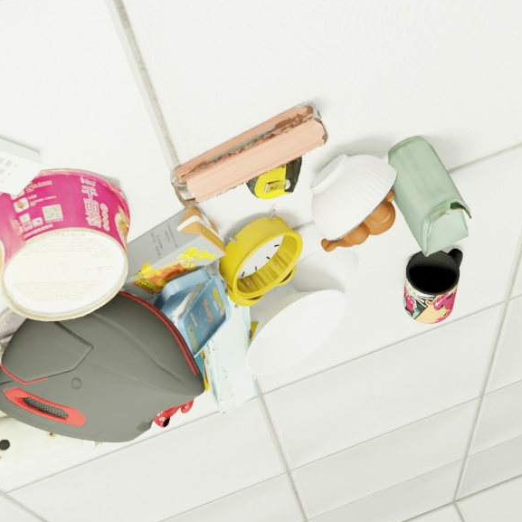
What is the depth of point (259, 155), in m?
0.90
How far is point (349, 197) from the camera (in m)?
0.97
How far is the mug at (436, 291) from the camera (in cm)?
131.6
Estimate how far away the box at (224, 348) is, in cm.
119.6
